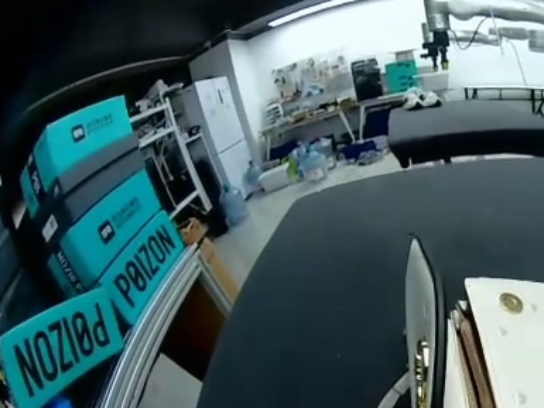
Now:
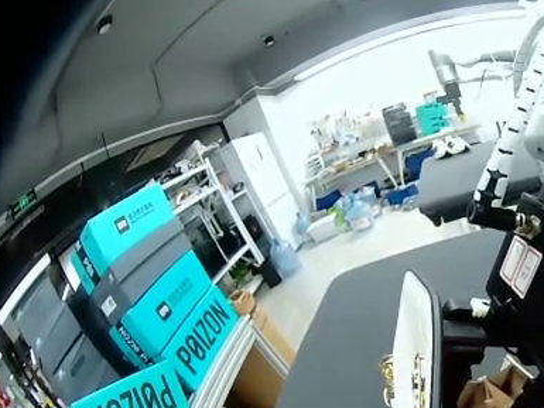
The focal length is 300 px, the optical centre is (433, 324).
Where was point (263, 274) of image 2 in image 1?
[210, 223]
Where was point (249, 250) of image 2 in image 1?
[198, 196]
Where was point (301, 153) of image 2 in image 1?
[262, 101]
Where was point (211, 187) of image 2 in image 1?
[167, 128]
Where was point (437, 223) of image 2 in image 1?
[404, 165]
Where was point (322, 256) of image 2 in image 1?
[271, 207]
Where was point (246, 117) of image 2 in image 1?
[212, 61]
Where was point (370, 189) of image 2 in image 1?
[328, 141]
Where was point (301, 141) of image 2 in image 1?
[263, 90]
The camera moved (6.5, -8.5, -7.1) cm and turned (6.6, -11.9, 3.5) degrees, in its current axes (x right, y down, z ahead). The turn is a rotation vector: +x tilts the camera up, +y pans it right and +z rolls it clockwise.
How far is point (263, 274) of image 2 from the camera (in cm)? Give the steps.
Same point in image 1: (210, 223)
Lens distortion: too large to triangulate
Depth ~ 332.1 cm
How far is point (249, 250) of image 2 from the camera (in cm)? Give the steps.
Same point in image 1: (198, 196)
Lens distortion: too large to triangulate
Depth ~ 320.7 cm
